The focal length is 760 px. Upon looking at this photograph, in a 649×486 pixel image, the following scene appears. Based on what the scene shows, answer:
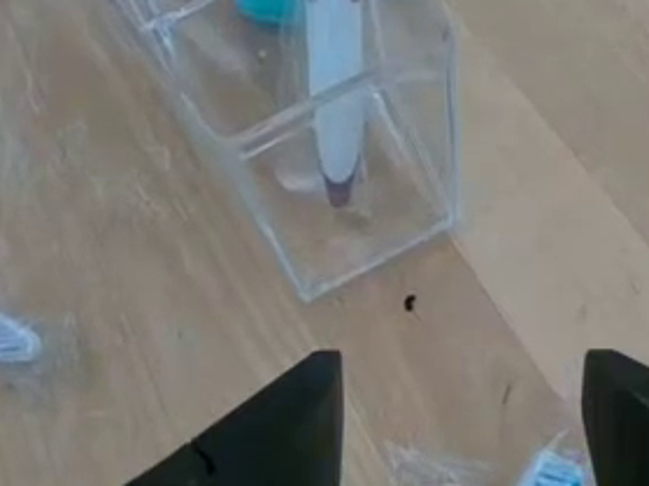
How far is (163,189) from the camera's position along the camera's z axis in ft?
0.81

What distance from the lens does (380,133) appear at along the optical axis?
0.793 feet

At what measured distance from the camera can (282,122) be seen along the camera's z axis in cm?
25.0

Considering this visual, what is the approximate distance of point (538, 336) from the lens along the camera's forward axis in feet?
0.66

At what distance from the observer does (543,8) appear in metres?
0.25

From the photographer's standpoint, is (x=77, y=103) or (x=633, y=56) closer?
(x=633, y=56)

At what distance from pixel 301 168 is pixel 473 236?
0.06 metres

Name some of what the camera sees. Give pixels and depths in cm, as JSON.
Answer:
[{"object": "purple-handled brush", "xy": [331, 15], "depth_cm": 18.6}]

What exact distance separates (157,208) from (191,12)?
82mm

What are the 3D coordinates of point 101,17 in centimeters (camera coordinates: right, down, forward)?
(-8.3, -8.4, 28.9)

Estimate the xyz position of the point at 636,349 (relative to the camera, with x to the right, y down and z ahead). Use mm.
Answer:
(84, 29, 194)

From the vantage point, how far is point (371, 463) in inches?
7.66

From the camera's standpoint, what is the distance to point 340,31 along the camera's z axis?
0.19 m

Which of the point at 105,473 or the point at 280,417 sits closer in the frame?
the point at 280,417

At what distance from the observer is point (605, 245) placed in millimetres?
210

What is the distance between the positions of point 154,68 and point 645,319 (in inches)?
7.26

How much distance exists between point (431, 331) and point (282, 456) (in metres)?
0.14

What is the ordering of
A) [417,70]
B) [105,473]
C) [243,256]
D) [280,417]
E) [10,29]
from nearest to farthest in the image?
[280,417], [105,473], [243,256], [417,70], [10,29]
